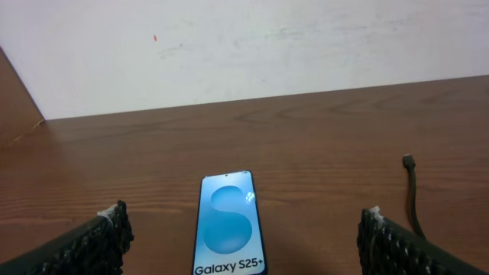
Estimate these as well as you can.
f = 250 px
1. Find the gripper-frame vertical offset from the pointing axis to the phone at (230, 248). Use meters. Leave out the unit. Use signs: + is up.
-0.148
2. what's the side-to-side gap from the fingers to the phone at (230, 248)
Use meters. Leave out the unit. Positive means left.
0.017
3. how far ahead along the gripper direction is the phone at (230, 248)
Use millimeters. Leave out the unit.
113
